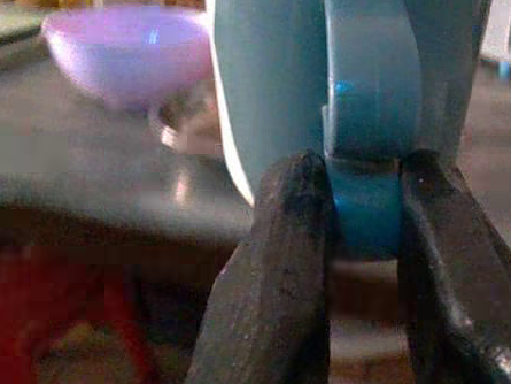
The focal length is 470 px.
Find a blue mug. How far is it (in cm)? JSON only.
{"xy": [349, 4], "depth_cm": 9.0}
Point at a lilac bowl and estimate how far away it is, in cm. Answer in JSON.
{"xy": [114, 61], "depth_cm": 33.1}
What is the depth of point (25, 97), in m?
0.405
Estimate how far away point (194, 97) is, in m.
0.377
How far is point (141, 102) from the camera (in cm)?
36.4
